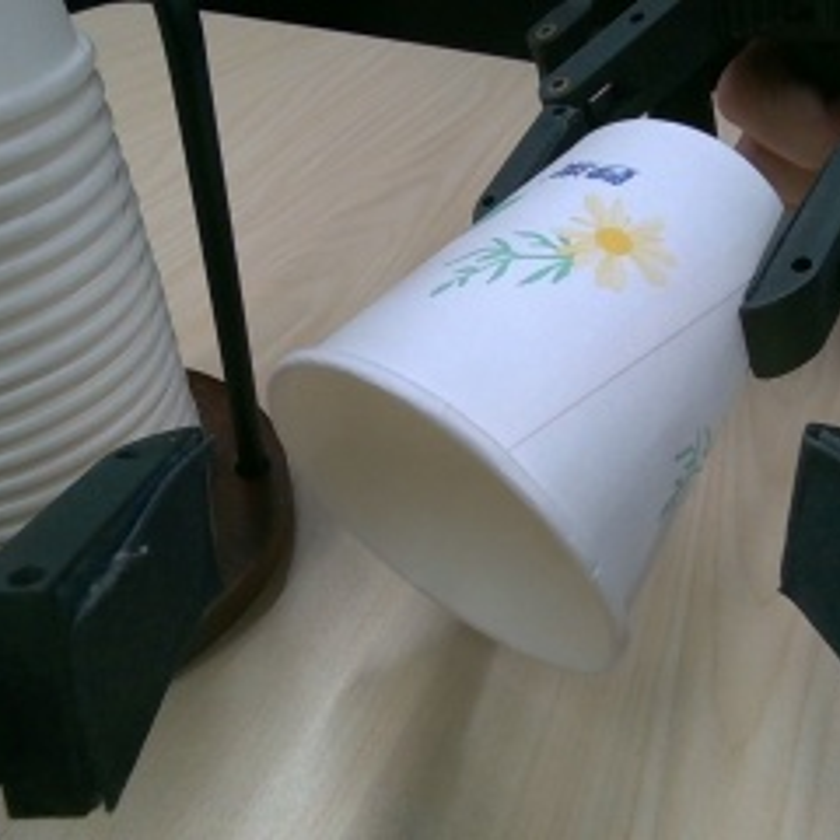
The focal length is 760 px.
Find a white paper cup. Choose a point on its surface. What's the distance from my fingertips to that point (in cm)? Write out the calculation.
Where the fingertips would meet: at (492, 471), depth ≈ 11.4 cm
White paper cup: at (495, 418), depth ≈ 9.3 cm
Forward = object depth - fingertip depth = 9.3 - 11.4 = -2.1 cm
Right of the fingertips ≈ -0.1 cm
Down from the fingertips ≈ -0.8 cm
Total distance = √(forward² + right² + down²) = √((-2.1)² + (-0.1)² + (-0.8)²) = 2.2 cm
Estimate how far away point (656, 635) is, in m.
0.172
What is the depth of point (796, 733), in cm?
15.5
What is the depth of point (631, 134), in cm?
13.3
